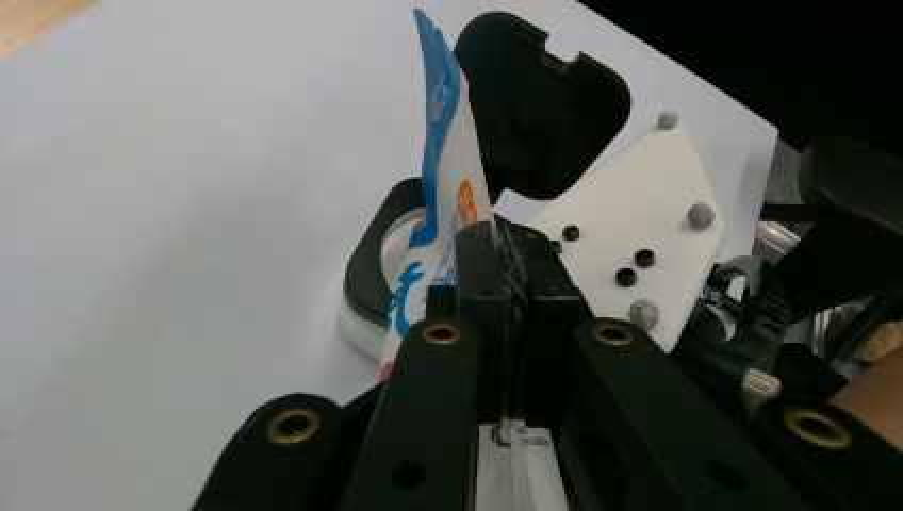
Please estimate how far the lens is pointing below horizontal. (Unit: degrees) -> About 62°
